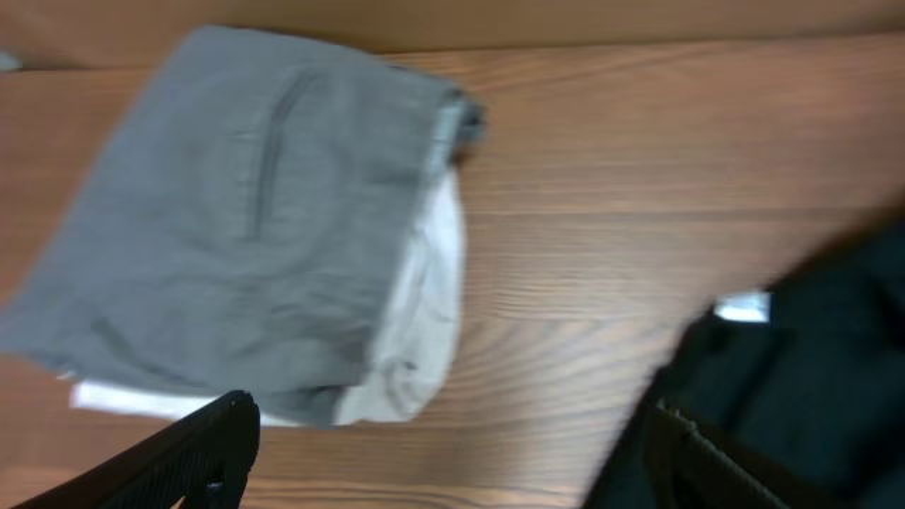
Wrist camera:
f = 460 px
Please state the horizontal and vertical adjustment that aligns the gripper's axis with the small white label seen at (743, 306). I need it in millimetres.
Go 222 millimetres to the right and 117 millimetres down.
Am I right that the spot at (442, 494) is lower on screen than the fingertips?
Yes.
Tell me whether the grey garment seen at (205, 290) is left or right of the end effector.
Easy: left.
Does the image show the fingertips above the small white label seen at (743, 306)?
No.
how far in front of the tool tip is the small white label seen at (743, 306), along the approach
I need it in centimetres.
I'd say 22.7 centimetres.
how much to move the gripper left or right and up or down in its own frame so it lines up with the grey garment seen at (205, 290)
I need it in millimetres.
Aligning the claw with the grey garment seen at (205, 290) in the gripper's frame takes 150 millimetres to the left and 69 millimetres down.
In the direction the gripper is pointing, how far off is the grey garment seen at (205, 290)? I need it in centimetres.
16.8 centimetres or so.
